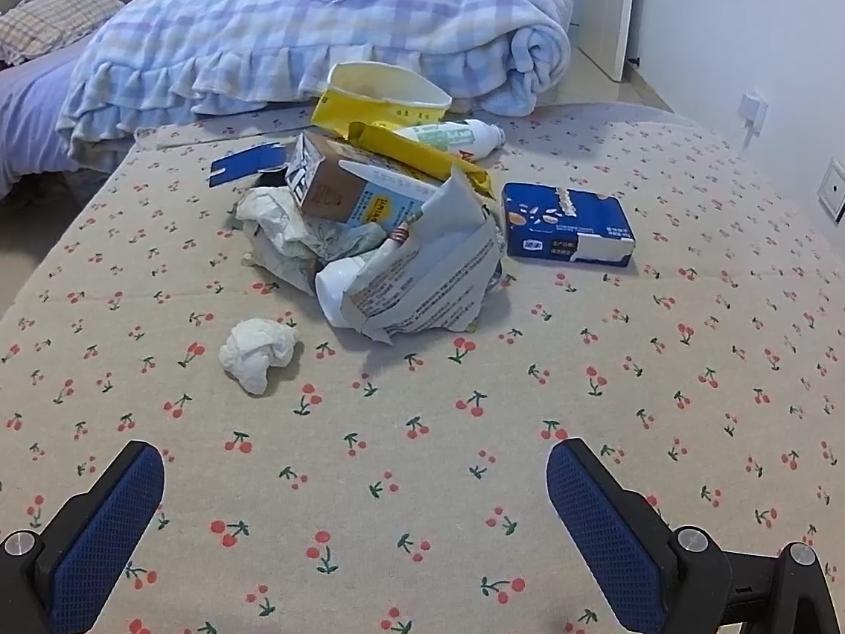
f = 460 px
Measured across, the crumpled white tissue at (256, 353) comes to 3.2 centimetres.
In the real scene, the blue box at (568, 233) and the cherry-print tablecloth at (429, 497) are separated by 19.2 centimetres, point to point.
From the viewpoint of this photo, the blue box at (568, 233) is 27.6 centimetres away.
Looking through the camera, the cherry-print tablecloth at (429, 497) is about 18.6 centimetres away.
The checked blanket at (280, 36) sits 42.0 centimetres from the camera.
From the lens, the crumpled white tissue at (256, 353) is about 22.6 centimetres away.
